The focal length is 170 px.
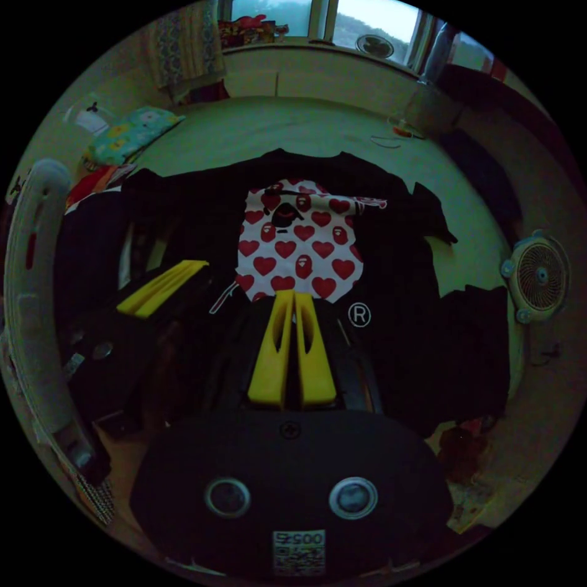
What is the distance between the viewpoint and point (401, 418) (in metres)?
0.268

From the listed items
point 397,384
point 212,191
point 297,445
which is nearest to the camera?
point 297,445

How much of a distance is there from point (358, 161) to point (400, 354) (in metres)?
0.582

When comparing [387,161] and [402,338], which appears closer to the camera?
[402,338]

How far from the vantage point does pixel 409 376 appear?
29.4cm

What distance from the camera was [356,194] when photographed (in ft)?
1.408

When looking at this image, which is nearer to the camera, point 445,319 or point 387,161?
point 445,319

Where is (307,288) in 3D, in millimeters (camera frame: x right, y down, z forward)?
(28, -10, 350)

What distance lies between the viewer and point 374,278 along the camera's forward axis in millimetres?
353

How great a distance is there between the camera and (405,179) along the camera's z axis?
1.688 feet

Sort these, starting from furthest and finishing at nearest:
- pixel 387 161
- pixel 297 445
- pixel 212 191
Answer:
pixel 387 161 > pixel 212 191 > pixel 297 445

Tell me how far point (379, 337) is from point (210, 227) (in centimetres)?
46.3

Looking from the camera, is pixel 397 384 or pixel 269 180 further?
pixel 269 180

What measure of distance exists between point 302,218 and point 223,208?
0.686 ft

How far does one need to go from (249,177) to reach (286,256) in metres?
0.258

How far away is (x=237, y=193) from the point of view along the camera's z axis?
16.19 inches

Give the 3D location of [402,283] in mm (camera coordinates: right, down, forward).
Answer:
(244, -24, 347)

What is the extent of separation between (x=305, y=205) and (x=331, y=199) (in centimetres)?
6.4

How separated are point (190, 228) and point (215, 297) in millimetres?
210

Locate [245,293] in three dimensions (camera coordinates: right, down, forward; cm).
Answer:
(-9.9, 0.0, 34.8)

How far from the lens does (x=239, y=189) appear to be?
0.410 m

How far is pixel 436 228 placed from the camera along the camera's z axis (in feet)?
1.234

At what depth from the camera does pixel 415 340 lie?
0.314 meters
